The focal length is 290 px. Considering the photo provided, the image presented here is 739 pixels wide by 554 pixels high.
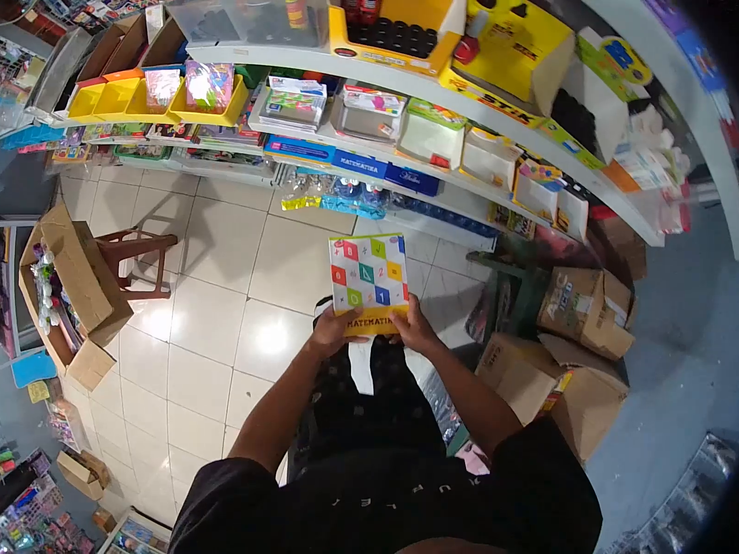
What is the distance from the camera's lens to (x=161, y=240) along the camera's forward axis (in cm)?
104.4

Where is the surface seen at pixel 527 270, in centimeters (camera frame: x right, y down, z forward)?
(55.6, -2.3, 88.8)

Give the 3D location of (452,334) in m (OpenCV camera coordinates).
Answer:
(0.432, 0.294, 1.410)

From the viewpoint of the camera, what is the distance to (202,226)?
3.932 ft

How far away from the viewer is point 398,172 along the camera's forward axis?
0.81 meters

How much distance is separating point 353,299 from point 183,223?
3.650 feet

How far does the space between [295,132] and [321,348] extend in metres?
0.46

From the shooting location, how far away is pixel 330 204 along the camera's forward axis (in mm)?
1032

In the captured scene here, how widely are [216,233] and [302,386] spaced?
1.04 meters

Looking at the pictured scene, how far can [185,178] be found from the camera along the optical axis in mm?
1156

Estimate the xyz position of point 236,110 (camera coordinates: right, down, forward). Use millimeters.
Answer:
(-275, -364, 488)

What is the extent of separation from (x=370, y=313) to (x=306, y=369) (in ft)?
0.59

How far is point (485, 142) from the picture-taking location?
1.783ft

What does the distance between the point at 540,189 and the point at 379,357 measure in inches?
32.36

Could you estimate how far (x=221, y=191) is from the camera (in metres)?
1.19

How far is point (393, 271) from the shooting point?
24.04 inches

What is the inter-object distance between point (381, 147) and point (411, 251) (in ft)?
2.59

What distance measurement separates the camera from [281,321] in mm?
2402
